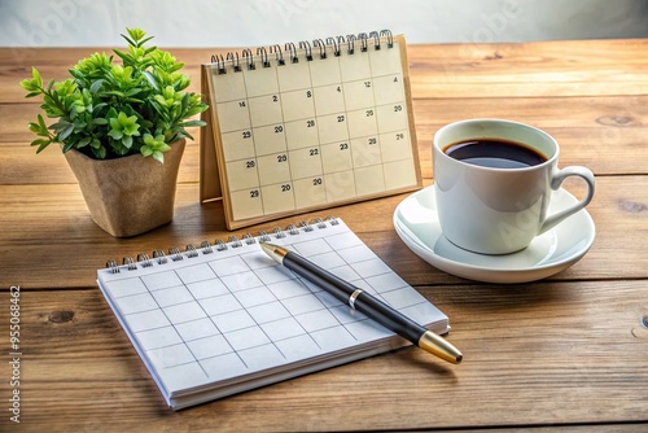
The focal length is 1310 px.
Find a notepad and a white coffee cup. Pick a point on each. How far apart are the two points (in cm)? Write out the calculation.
Notepad: pixel (253, 310), depth ~ 86.3 cm
White coffee cup: pixel (499, 189), depth ~ 89.0 cm
Difference in the image plane ~ 18.5 cm
Depth difference = 89.0 - 86.3 = 2.7 cm
Distance = sqrt(difference in the image plane**2 + depth difference**2) = sqrt(18.5**2 + 2.7**2) = 18.7 cm
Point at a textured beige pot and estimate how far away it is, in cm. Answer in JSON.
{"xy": [128, 189], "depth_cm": 93.8}
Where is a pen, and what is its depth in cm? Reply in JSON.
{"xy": [364, 302], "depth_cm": 85.5}
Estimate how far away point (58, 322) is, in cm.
86.5
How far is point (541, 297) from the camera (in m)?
0.895
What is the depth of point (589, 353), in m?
0.840
